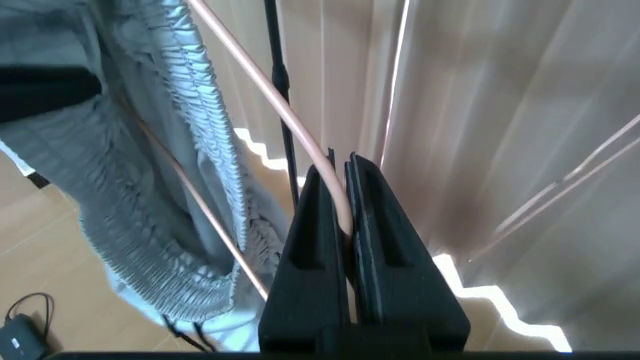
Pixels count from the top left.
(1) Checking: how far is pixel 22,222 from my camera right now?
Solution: Approximately 147.3 centimetres.
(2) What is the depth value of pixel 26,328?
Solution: About 111.9 centimetres from the camera.
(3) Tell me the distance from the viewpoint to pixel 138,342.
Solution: I'd say 110.7 centimetres.
